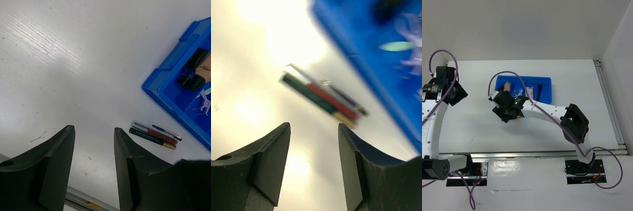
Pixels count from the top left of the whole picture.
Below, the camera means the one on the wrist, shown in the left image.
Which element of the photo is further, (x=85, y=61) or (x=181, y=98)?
(x=181, y=98)

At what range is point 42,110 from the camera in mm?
377

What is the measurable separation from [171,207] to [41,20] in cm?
37.5

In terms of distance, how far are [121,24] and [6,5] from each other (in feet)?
0.704

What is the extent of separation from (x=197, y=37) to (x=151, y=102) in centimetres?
16.0

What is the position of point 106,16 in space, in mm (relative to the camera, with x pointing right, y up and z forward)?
(1, 176, 367)

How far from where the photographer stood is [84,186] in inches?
17.23

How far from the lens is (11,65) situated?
0.346 m

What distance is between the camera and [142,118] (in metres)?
0.436

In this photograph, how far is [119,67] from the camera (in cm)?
39.6

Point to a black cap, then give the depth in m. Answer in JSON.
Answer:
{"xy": [197, 82], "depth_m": 0.372}

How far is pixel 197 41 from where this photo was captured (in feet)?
1.110

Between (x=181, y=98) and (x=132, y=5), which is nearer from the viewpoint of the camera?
(x=132, y=5)

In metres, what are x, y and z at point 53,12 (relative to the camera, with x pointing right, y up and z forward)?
(-0.097, 0.172, 0.344)

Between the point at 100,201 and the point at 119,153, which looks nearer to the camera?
the point at 119,153

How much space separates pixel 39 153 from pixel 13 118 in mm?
318

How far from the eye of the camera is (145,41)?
397 millimetres

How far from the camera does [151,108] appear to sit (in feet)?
1.427

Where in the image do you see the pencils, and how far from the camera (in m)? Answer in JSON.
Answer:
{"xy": [155, 134], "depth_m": 0.441}
